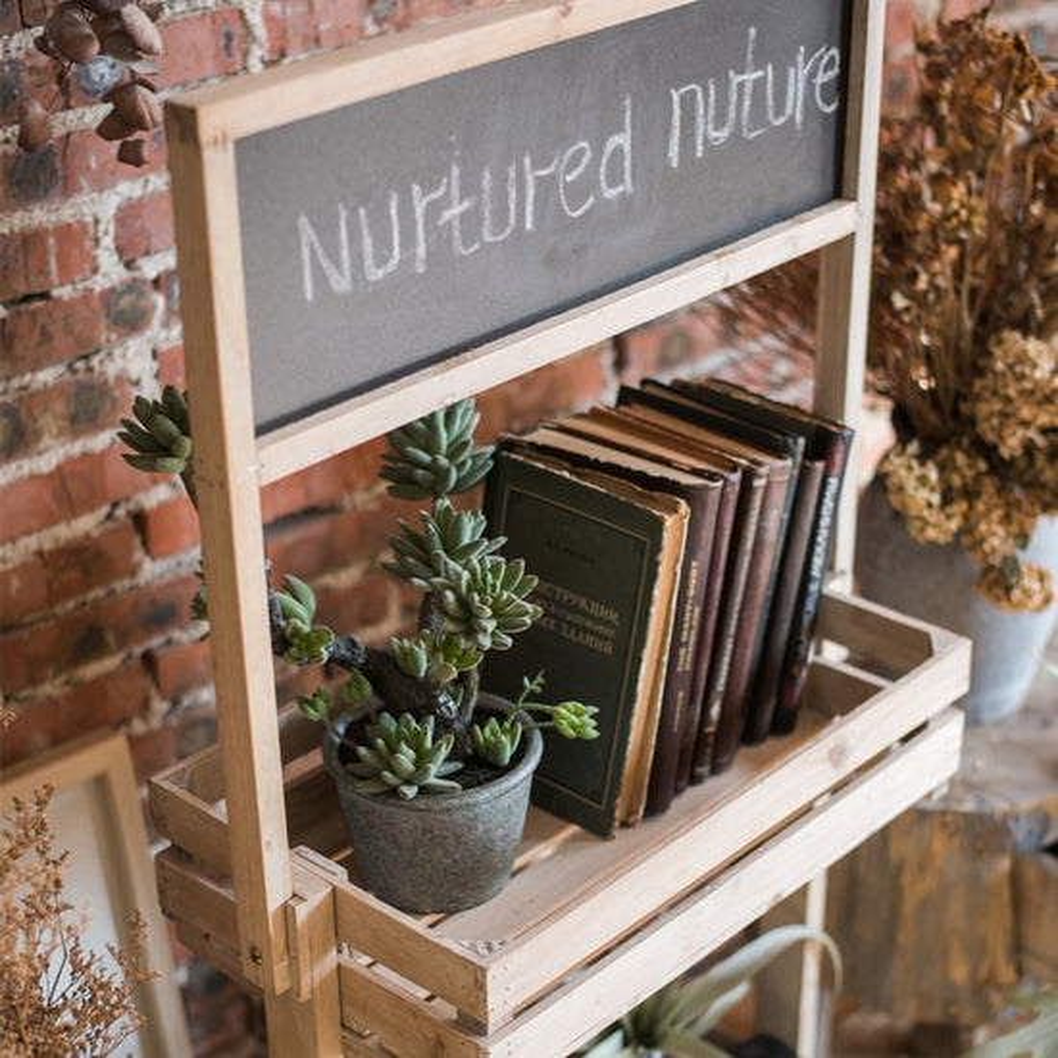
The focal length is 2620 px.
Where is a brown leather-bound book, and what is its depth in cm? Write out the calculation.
Location: (689, 576)
Edge pixels: (624, 449), (670, 803)
Size in pixels = √((670 − 624)² + (803 − 449)²) = 357 px
Actual size ≈ 21.2 cm
Distance = focal length × actual size / size in pixels = 2620 × 21.2 / 357 = 155.6 cm
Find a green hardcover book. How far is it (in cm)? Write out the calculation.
Location: (589, 622)
Edge pixels: (578, 468), (608, 833)
Size in pixels = √((608 − 578)² + (833 − 468)²) = 366 px
Actual size ≈ 21.5 cm
Distance = focal length × actual size / size in pixels = 2620 × 21.5 / 366 = 153.9 cm
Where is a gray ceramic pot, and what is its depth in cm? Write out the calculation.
Location: (437, 835)
Edge pixels: (352, 849), (524, 824)
Size in pixels = √((524 − 352)² + (849 − 824)²) = 174 px
Actual size ≈ 9.7 cm
Distance = focal length × actual size / size in pixels = 2620 × 9.7 / 174 = 146.1 cm
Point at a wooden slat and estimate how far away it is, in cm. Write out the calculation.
Location: (681, 837)
Edge pixels: (410, 976), (964, 664)
Size in pixels = √((964 − 410)² + (976 − 664)²) = 636 px
Actual size ≈ 36.9 cm
Distance = focal length × actual size / size in pixels = 2620 × 36.9 / 636 = 152.0 cm
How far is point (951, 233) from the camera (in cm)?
173.8
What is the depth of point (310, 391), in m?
1.332
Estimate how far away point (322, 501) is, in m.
1.778
